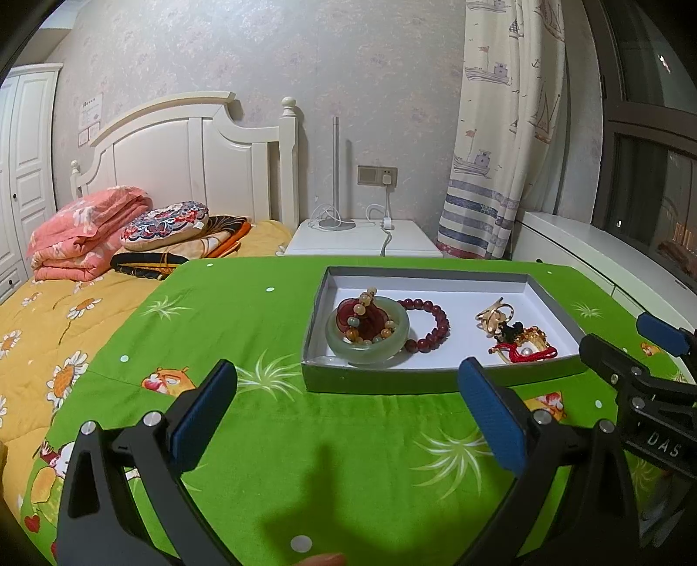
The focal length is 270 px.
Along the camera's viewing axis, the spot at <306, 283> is 35.8 cm out.
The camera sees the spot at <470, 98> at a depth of 72.3 cm.
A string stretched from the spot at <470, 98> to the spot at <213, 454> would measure 112.6 cm.
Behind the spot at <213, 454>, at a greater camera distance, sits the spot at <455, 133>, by 86.7 cm.
